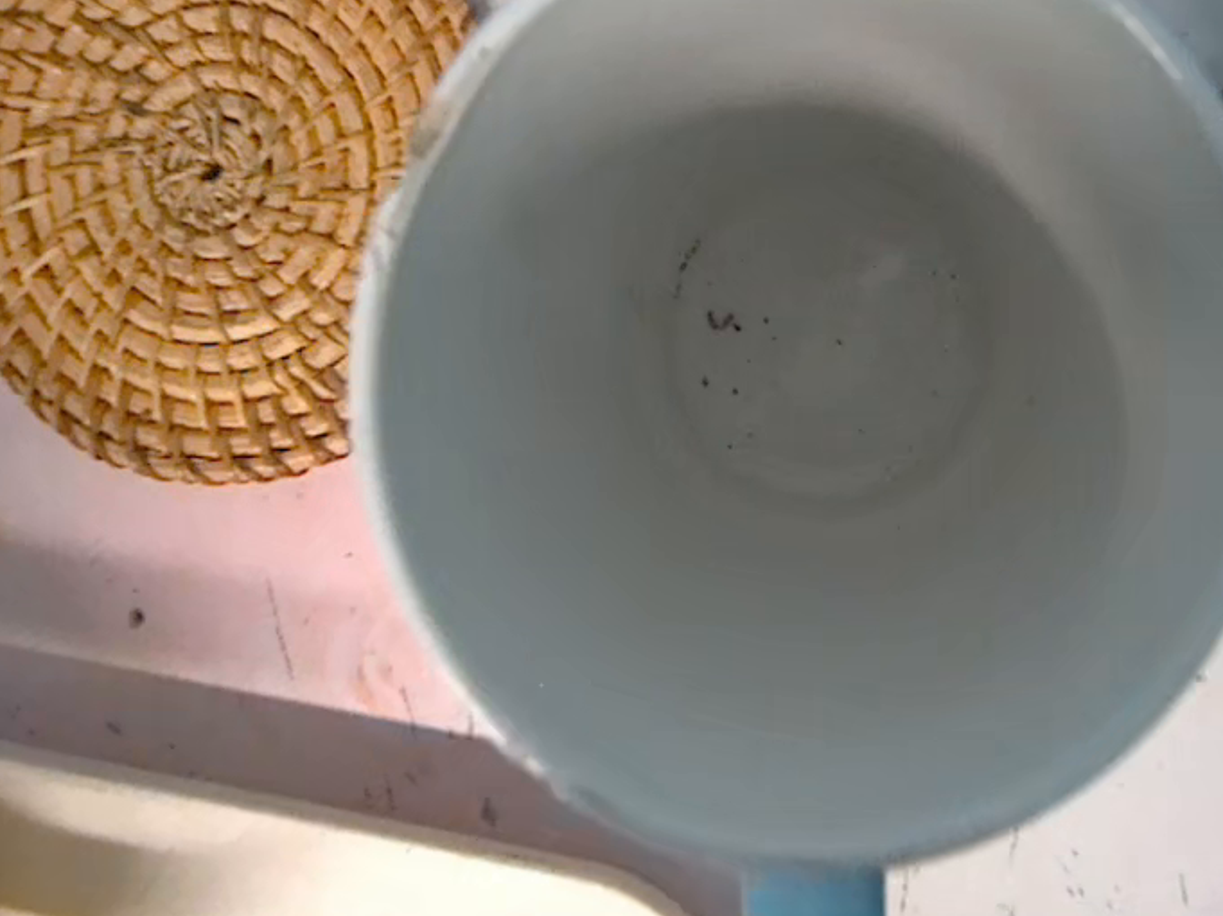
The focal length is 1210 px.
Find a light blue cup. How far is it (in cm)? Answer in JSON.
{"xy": [821, 336], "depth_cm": 21.5}
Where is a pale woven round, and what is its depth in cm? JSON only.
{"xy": [211, 45], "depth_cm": 22.5}
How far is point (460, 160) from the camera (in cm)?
11.5
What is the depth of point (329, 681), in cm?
22.7
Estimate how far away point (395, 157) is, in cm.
22.2
